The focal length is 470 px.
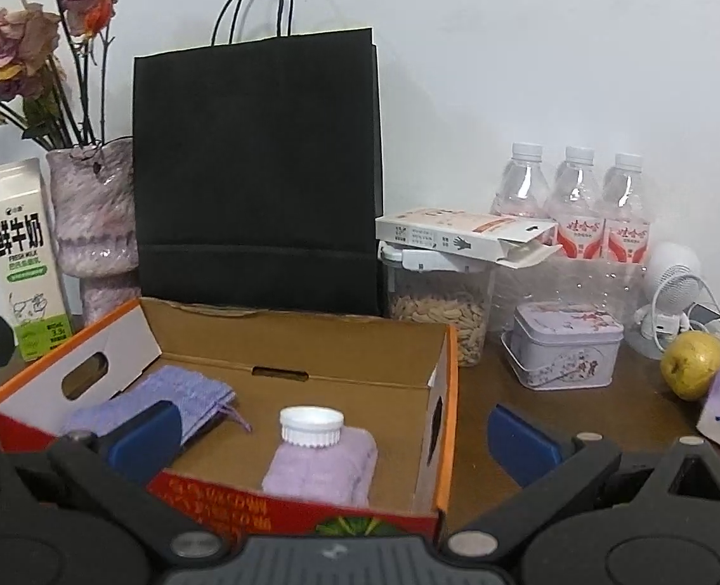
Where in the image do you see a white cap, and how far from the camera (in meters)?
(312, 425), 0.281 meters

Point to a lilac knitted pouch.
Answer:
(183, 402)

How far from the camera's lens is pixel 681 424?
0.355 m

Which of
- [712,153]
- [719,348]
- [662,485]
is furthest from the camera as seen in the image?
[712,153]

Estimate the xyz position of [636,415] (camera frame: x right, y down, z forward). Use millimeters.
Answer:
(261, 114, 377)

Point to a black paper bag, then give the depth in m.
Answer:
(259, 180), 0.421 m

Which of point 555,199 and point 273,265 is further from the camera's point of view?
point 555,199

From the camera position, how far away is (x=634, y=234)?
453mm

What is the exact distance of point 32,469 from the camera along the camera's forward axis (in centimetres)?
6.8

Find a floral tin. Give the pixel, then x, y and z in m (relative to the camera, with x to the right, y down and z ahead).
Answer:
(564, 352), at (0.193, 0.056, 0.414)

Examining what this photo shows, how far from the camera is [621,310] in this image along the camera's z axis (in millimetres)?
487

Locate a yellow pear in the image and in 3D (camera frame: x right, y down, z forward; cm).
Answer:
(694, 364), at (32.0, 6.8, 36.3)

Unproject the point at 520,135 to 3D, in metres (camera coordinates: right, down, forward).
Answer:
(0.180, -0.174, 0.484)

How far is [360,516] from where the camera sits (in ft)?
0.689

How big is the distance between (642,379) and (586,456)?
44.3 centimetres

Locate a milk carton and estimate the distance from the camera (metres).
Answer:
(25, 263), 0.433 metres

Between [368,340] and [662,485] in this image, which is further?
[368,340]

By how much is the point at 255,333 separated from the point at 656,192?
1.603 ft

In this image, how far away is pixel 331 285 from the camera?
0.441 metres

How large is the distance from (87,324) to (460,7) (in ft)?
1.862

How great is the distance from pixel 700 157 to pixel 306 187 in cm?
47.8

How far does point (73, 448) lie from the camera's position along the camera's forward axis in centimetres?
7.5

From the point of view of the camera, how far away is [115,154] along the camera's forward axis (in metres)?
0.435
